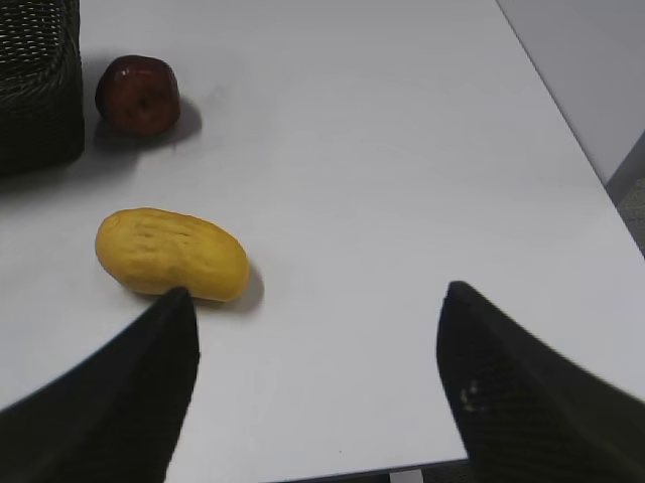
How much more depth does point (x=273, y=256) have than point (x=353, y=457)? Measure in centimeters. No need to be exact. About 8 centimetres
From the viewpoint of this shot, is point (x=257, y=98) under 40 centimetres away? No
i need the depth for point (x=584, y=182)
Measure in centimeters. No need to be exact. About 42 centimetres
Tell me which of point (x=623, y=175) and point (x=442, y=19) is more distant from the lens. Point (x=442, y=19)
